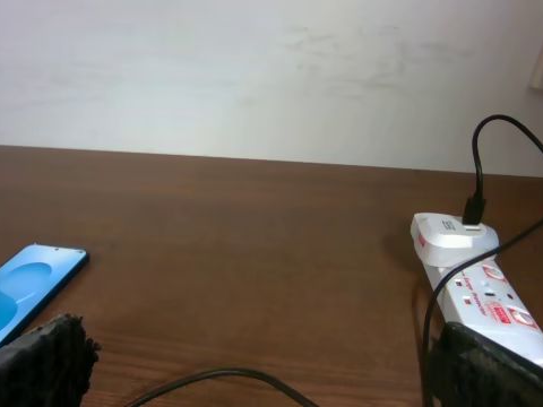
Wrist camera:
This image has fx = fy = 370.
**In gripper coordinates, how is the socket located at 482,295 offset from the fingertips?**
Right by 18.8cm, down by 13.4cm, forward by 18.3cm.

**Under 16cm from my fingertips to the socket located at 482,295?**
Nope.

